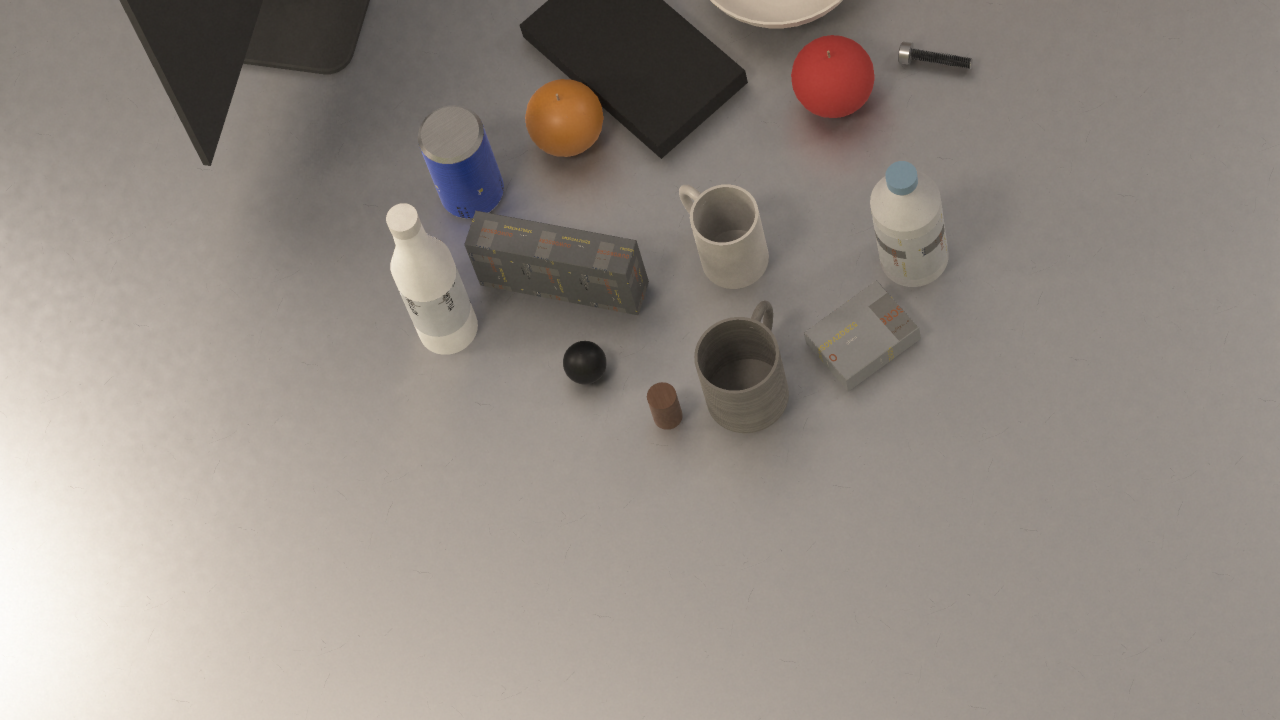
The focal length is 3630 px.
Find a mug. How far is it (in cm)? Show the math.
Position in the image: (742, 372)
Opposite edges: (730, 318), (752, 432)
Size in pixels = √((752 − 730)² + (432 − 318)²) = 116 px
True size ≈ 11.3 cm
Depth = focal length × true size / size in pixels = 3630 × 11.3 / 116 = 353.6 cm
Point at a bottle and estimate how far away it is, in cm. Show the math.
Position in the image: (909, 226)
Opposite edges: (874, 229), (943, 218)
Size in pixels = √((943 − 874)² + (229 − 218)²) = 70 px
True size ≈ 6.7 cm
Depth = focal length × true size / size in pixels = 3630 × 6.7 / 70 = 347.4 cm
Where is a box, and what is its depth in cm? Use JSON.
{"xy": [638, 64], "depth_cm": 367.9}
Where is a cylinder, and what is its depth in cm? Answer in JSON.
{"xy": [664, 405], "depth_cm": 348.2}
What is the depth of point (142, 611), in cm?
351.6
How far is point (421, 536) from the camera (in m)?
3.51
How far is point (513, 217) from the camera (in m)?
3.55
